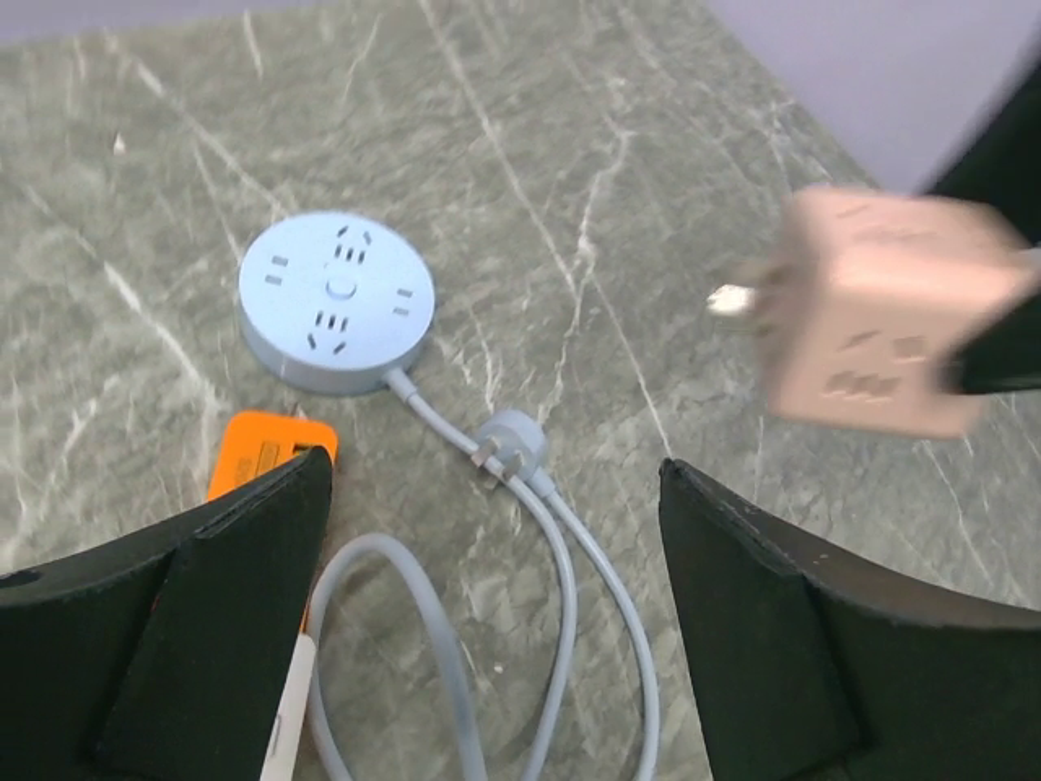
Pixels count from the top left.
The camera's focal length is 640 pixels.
- How wide is the round blue power strip where the fingers would close on it?
A) 0.10 meters
B) 0.20 meters
- A
- Find which of the plug located at 875,280 and the round blue power strip lies farther from the camera.
A) the plug
B) the round blue power strip
- B
